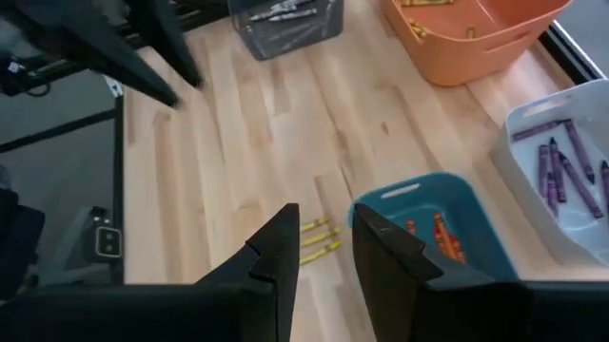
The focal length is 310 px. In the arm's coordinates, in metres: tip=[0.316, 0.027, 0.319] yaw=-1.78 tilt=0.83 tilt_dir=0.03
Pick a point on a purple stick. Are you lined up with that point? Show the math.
Purple stick: at (588, 199)
Going straight down, the gripper lands at: (373, 289)
Gap right in the image ≈ 0.270 m
Gap up in the image ≈ 0.098 m
Image right, in the arm's axes = (cos(yaw), sin(yaw)) = (cos(-1.78), sin(-1.78)) = (-0.208, -0.978)
Image up, in the arm's axes = (-sin(yaw), cos(yaw)) = (0.978, -0.208)
Move = gap right × image right + gap up × image up = 0.270 × (-0.208, -0.978) + 0.098 × (0.978, -0.208) = (0.040, -0.284) m
New position = tip + move = (0.316, 0.027) + (0.040, -0.284) = (0.356, -0.257) m
Length of the move = √(0.040² + (-0.284)²) = 0.287 m
Lined up (within 0.02 m)? 0.287 ≥ 0.02, so no
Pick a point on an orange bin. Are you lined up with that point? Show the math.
Orange bin: at (455, 58)
Going straight down, the gripper lands at: (373, 289)
Gap right in the image ≈ 0.136 m
Gap up in the image ≈ 0.277 m
Image right, in the arm's axes = (cos(yaw), sin(yaw)) = (cos(-1.78), sin(-1.78)) = (-0.208, -0.978)
Image up, in the arm's axes = (-sin(yaw), cos(yaw)) = (0.978, -0.208)
Move = gap right × image right + gap up × image up = 0.136 × (-0.208, -0.978) + 0.277 × (0.978, -0.208) = (0.243, -0.191) m
New position = tip + move = (0.316, 0.027) + (0.243, -0.191) = (0.559, -0.164) m
Length of the move = √(0.243² + (-0.191)²) = 0.309 m
Lined up (within 0.02 m)? 0.309 ≥ 0.02, so no
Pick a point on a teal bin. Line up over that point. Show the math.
Teal bin: at (439, 193)
Going straight down, the gripper lands at: (373, 289)
Gap right in the image ≈ 0.092 m
Gap up in the image ≈ 0.109 m
Image right, in the arm's axes = (cos(yaw), sin(yaw)) = (cos(-1.78), sin(-1.78)) = (-0.208, -0.978)
Image up, in the arm's axes = (-sin(yaw), cos(yaw)) = (0.978, -0.208)
Move = gap right × image right + gap up × image up = 0.092 × (-0.208, -0.978) + 0.109 × (0.978, -0.208) = (0.087, -0.113) m
New position = tip + move = (0.316, 0.027) + (0.087, -0.113) = (0.403, -0.086) m
Length of the move = √(0.087² + (-0.113)²) = 0.143 m
Lined up already (within 0.02 m)? 0.143 ≥ 0.02, so no
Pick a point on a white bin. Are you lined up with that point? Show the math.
White bin: at (576, 104)
Going straight down, the gripper lands at: (373, 289)
Gap right in the image ≈ 0.274 m
Gap up in the image ≈ 0.212 m
Image right, in the arm's axes = (cos(yaw), sin(yaw)) = (cos(-1.78), sin(-1.78)) = (-0.208, -0.978)
Image up, in the arm's axes = (-sin(yaw), cos(yaw)) = (0.978, -0.208)
Move = gap right × image right + gap up × image up = 0.274 × (-0.208, -0.978) + 0.212 × (0.978, -0.208) = (0.150, -0.312) m
New position = tip + move = (0.316, 0.027) + (0.150, -0.312) = (0.466, -0.285) m
Length of the move = √(0.150² + (-0.312)²) = 0.346 m
Lined up (within 0.02 m)? 0.346 ≥ 0.02, so no
